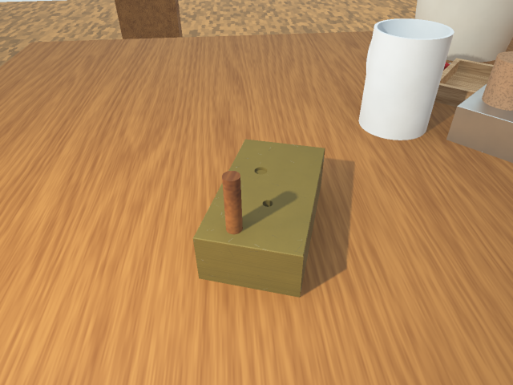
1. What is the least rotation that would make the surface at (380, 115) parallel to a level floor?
~90 deg
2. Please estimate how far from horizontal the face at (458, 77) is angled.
~1 deg
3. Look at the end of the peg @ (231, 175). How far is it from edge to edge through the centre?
~0.01 m
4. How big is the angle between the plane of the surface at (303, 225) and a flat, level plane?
~0 deg
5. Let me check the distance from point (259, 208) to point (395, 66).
~0.23 m
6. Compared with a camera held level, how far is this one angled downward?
~37 deg
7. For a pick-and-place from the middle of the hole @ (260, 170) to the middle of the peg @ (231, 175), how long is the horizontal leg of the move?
~0.07 m
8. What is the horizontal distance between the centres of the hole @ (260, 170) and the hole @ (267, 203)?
~0.04 m
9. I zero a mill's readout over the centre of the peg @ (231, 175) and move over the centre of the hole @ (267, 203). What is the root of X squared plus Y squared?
~0.04 m
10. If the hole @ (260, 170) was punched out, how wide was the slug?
~0.01 m
